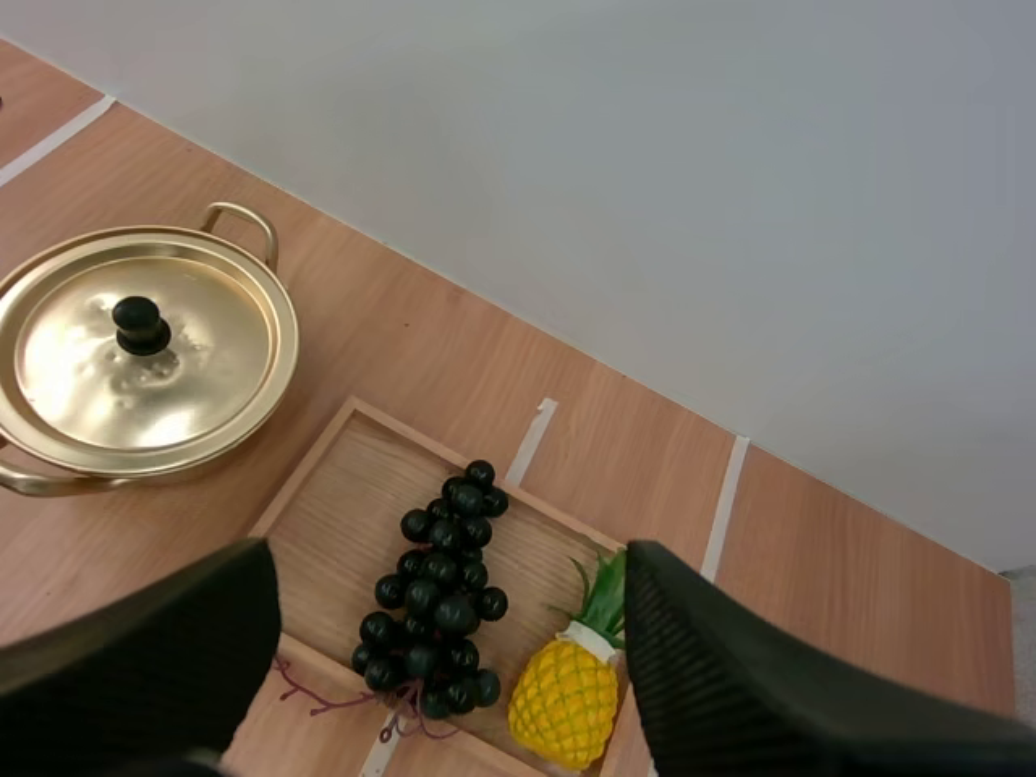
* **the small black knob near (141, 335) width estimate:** 26 mm
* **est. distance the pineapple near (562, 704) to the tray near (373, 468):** 196 mm
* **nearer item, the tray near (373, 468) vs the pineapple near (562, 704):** the pineapple
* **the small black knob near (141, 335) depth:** 347 mm
